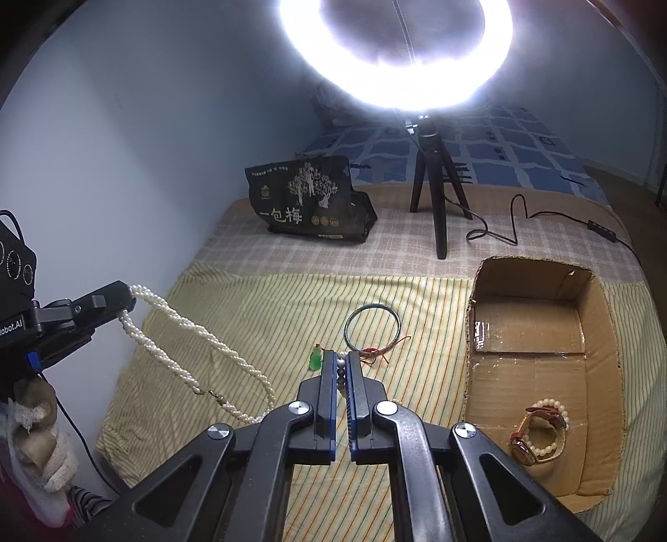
Input: does the open cardboard box seen at (538,334) sit closer to the lens than the black printed bag seen at (309,204) does
Output: Yes
Input: Find the depth of the striped cloth seen at (259,309). Report lengths in cm.
Output: Around 39.2 centimeters
Input: Find the distance between point (303,291) and the camera. Report lengths in cm.
Output: Around 38.7 centimeters
